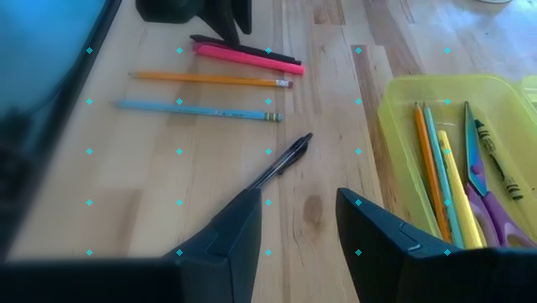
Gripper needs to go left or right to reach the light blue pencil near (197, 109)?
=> left
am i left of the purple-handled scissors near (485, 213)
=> yes
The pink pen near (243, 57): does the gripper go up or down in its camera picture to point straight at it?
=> up
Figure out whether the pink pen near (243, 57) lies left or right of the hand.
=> left
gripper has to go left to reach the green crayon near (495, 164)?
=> no
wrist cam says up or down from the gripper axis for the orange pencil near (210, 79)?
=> up
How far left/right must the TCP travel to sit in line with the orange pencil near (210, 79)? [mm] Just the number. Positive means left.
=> 84
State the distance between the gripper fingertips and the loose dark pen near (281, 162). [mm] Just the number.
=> 152
